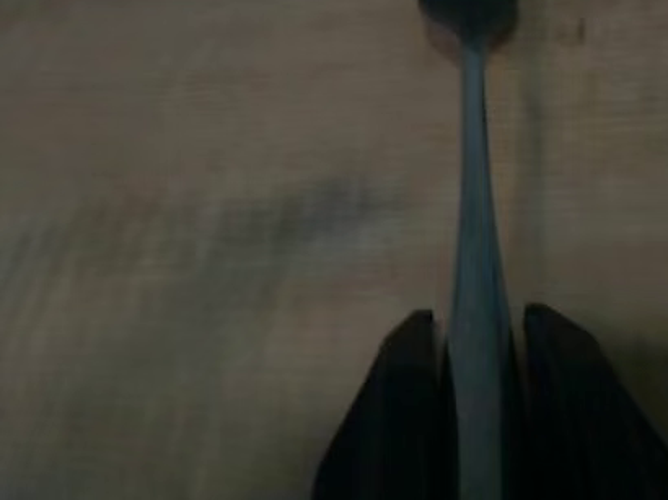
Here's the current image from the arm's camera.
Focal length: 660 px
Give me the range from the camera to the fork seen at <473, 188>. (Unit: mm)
roughly 105 mm
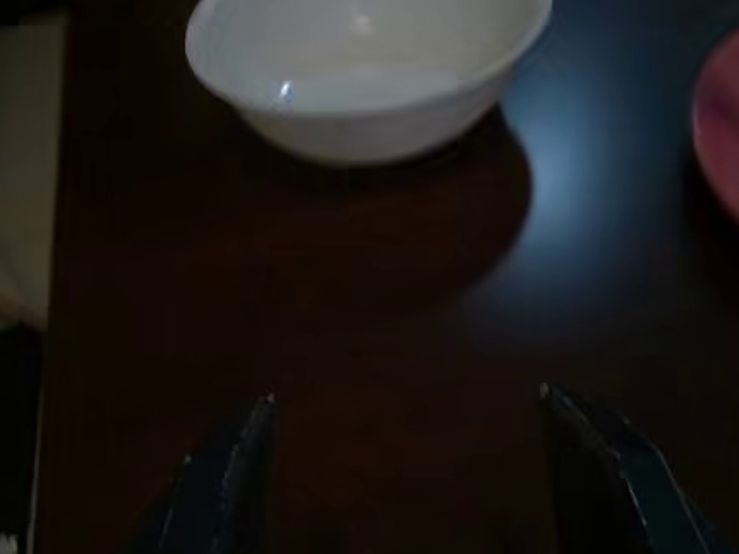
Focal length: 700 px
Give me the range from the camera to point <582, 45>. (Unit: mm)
roughly 338 mm
